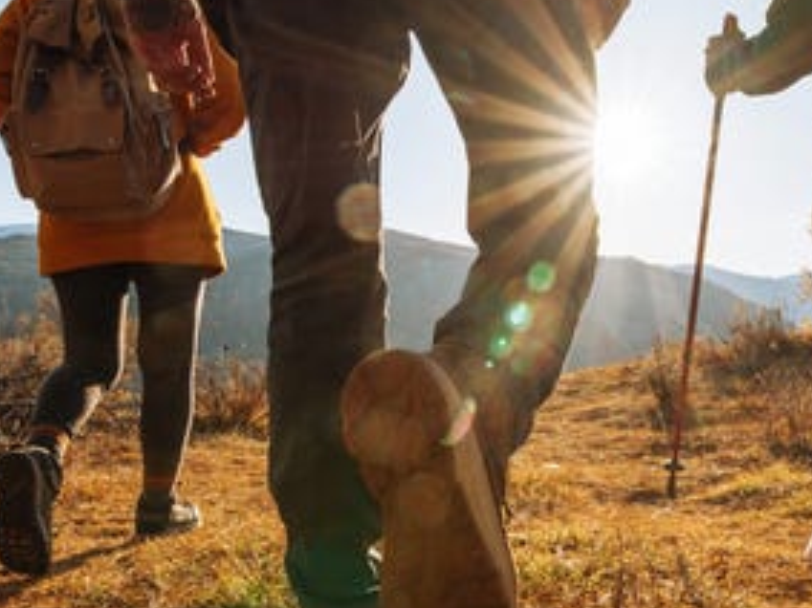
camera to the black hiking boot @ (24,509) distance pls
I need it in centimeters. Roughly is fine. 179
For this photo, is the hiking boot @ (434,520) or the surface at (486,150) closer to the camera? hiking boot @ (434,520)
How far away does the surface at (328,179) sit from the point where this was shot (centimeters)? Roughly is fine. 117
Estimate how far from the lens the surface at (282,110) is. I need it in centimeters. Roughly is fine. 117
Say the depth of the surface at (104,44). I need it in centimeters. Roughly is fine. 199
